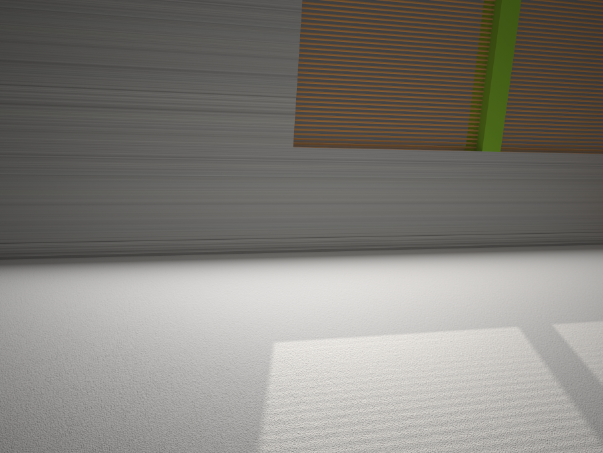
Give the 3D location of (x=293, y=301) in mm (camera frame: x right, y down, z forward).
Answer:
(-38, 375, 3030)

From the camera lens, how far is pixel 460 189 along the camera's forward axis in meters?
3.85

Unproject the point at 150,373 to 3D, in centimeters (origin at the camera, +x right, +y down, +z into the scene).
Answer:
(-58, 56, 234)

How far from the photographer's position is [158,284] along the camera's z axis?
10.2 feet

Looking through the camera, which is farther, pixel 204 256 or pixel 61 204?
pixel 204 256

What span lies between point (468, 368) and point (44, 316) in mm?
1875

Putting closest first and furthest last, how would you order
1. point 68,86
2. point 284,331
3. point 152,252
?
point 284,331
point 68,86
point 152,252

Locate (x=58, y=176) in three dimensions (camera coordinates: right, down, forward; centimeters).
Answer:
(-133, -28, 323)

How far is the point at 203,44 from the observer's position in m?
3.18

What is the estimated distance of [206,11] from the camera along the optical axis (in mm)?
3132

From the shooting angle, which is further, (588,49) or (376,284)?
(588,49)

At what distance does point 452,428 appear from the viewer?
213 centimetres

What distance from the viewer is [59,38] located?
3.00 m

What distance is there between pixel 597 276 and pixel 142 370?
276 centimetres

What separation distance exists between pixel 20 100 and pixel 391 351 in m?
2.26

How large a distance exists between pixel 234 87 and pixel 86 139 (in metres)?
0.86

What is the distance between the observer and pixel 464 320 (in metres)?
2.95

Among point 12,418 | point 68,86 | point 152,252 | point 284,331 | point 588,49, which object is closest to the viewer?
point 12,418

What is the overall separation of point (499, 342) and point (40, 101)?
2603 mm

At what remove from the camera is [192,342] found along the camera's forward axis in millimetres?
2579

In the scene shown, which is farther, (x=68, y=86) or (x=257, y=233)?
(x=257, y=233)

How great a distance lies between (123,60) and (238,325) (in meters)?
1.54

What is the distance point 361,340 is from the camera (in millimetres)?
2692
